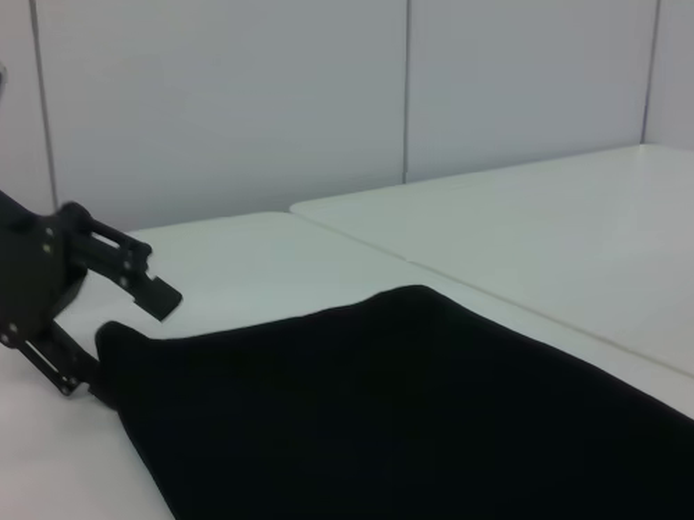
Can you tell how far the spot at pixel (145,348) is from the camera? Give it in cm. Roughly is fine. 51cm
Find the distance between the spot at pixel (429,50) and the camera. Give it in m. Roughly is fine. 0.96m
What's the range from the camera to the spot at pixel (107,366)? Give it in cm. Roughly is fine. 48cm
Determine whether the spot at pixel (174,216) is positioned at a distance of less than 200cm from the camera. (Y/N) Y
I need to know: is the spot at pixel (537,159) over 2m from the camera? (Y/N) N
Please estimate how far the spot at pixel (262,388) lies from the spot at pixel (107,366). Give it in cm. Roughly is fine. 9cm
